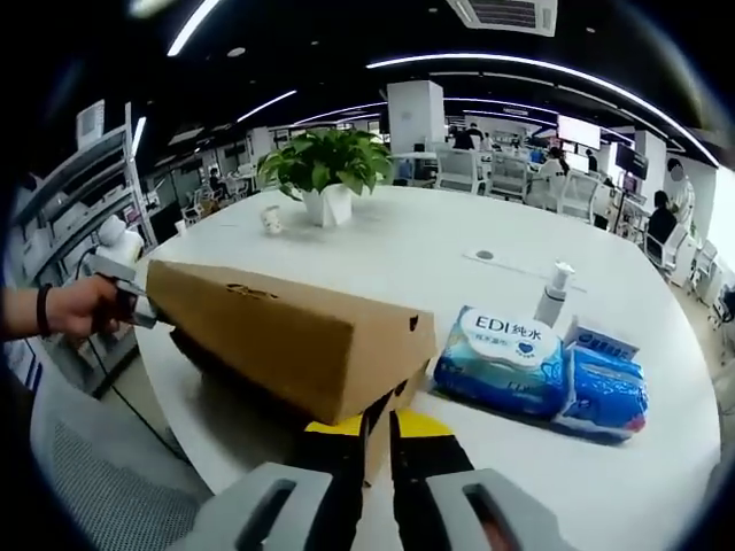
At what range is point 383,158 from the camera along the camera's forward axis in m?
0.605

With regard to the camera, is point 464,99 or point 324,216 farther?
point 464,99

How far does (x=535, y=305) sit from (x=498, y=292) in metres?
0.071

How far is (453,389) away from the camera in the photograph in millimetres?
233

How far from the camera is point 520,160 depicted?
2256 mm

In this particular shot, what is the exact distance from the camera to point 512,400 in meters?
0.201

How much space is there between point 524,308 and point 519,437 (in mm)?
221

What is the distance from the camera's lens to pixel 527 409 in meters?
0.196

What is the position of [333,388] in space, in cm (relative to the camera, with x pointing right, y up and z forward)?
(-1.6, -3.3, 8.2)

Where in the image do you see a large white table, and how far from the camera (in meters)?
(414, 258), 0.493 meters

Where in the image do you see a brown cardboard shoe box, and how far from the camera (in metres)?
(293, 327), 0.090 metres

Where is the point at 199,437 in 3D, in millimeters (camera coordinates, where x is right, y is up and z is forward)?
(-219, -174, 196)

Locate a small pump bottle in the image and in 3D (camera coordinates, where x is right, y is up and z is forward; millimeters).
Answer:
(555,293), at (210, 3, 232)

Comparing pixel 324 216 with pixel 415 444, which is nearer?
pixel 415 444

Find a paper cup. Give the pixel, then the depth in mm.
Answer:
(271, 219), 673 mm

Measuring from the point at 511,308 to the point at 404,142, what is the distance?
5316 mm

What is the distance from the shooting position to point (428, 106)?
3802 millimetres

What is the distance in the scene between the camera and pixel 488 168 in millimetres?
2458

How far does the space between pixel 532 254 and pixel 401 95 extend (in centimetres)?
538.1

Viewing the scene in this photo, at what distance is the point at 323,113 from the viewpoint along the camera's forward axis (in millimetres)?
4914

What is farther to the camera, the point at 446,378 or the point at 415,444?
the point at 446,378

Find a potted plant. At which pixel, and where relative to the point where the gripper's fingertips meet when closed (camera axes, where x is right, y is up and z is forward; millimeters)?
[327,172], offset (-135, 355, 399)
